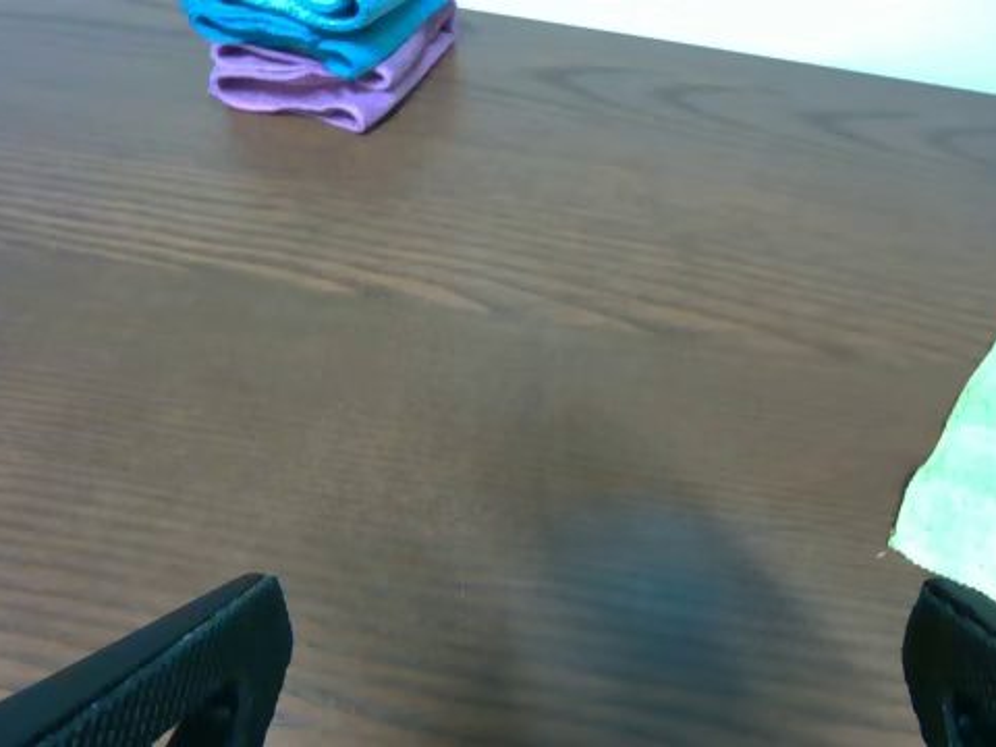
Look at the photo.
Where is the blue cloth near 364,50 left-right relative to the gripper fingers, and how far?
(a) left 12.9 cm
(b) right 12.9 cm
(a)
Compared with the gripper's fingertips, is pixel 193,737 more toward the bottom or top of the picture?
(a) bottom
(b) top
(a)
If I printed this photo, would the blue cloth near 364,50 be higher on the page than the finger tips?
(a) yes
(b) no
(a)
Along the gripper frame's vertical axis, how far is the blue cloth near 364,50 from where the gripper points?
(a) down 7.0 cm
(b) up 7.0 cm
(b)
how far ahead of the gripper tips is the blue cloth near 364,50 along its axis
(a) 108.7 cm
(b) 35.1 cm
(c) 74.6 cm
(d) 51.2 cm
(b)
